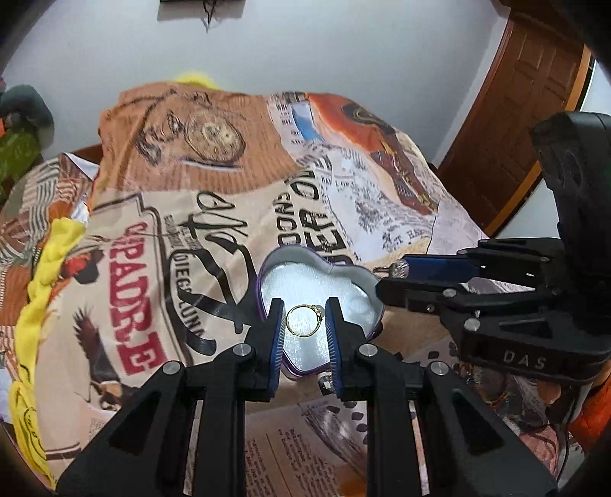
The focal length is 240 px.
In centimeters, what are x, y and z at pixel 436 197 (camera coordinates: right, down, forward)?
(27.1, -10.1, 42.7)

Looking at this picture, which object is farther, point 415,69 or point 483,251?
point 415,69

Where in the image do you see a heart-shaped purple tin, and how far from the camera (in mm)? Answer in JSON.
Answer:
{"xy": [269, 268], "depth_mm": 180}

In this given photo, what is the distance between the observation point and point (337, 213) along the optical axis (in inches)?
11.08

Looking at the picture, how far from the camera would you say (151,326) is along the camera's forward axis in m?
0.141

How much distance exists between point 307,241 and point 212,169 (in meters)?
0.233

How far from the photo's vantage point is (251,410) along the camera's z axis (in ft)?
0.436

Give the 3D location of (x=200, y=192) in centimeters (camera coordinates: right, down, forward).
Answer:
(-16.0, -8.1, 32.4)

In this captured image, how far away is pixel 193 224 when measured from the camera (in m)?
0.253

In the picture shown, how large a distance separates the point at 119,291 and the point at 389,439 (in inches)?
7.71

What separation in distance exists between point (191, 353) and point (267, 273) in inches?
3.44

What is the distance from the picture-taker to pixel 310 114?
56.2cm

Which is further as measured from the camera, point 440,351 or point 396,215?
point 396,215

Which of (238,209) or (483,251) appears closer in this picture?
(483,251)

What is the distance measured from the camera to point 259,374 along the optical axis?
70 mm

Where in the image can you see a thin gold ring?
(296, 328)

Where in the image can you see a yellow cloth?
(42,275)

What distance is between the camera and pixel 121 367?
0.111 metres

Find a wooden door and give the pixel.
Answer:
[527,107]

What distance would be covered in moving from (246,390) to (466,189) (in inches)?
84.34

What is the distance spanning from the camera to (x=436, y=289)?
4.34 inches
